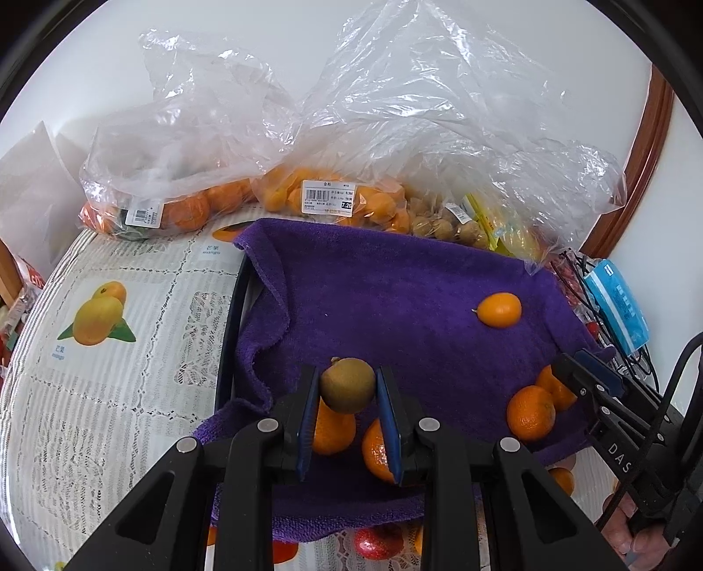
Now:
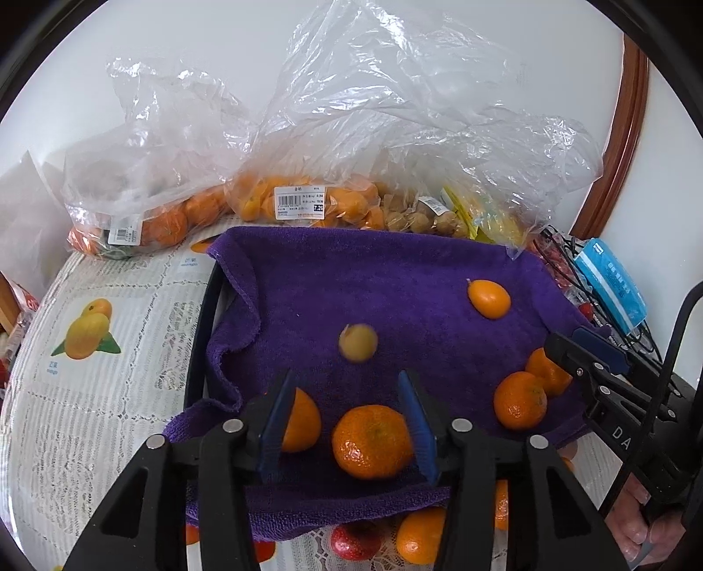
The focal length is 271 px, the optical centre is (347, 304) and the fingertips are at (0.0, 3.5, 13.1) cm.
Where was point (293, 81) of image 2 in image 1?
[340, 76]
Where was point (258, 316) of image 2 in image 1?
[287, 313]
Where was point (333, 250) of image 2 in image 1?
[363, 251]
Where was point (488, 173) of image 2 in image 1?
[517, 190]
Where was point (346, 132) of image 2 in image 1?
[384, 134]
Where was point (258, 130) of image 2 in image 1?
[302, 122]
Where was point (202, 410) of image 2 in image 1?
[232, 410]
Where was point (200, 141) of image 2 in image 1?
[239, 127]
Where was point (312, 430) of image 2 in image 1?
[347, 434]
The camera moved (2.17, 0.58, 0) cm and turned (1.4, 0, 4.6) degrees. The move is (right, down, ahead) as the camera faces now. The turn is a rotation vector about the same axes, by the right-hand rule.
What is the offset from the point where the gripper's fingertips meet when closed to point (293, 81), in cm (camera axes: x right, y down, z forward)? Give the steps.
In image 1: (340, 76)
Lens distortion: too large to triangulate
Depth by eye: about 14.2 cm
Right of the camera: about -3.9 cm
Down from the camera: about -15.9 cm
Offset = (right, down, depth) - fingertips = (-3.9, -15.9, 14.2) - (0.0, 3.5, 13.1) = (-3.9, -19.4, 1.1) cm
Would the fingertips close on that exact spot? no
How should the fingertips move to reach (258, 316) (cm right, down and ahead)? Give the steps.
In image 1: (287, 313)
Lens distortion: too large to triangulate
Depth by eye: about 17.6 cm
Right of the camera: about -6.0 cm
Down from the camera: about 0.8 cm
Offset = (right, down, depth) - fingertips = (-6.0, 0.8, 17.6) - (0.0, 3.5, 13.1) = (-6.0, -2.7, 4.5) cm
Would the fingertips close on that exact spot? no
